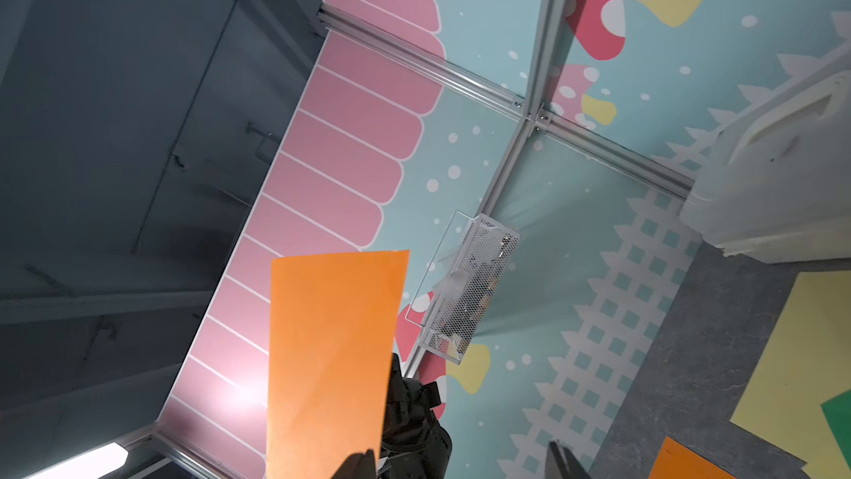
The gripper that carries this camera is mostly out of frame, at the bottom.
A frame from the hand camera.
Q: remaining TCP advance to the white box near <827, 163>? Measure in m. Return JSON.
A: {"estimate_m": 0.23}
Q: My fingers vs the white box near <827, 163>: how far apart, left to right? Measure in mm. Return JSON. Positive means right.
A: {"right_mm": 305}
